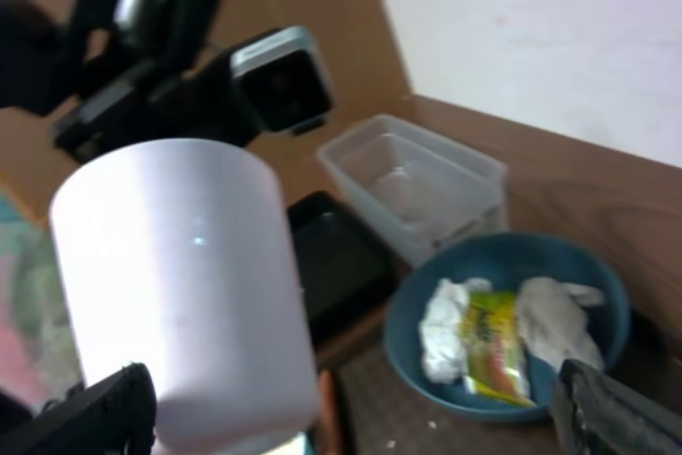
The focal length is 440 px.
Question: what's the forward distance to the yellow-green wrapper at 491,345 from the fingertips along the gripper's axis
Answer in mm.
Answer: 246 mm.

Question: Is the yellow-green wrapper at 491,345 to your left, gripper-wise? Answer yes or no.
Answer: No.

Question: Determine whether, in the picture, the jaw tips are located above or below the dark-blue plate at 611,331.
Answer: Below.

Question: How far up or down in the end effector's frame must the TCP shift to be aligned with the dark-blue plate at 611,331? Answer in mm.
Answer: Down by 133 mm.

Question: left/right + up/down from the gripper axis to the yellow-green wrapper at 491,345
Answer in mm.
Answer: Right by 129 mm / down by 177 mm.

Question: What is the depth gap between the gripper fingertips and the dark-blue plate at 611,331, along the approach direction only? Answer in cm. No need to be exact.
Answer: 21 cm.

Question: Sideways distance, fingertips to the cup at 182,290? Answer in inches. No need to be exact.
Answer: Left by 2 in.

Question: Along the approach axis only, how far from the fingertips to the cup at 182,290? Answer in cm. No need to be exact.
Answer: 3 cm.

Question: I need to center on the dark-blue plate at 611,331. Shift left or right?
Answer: Right.

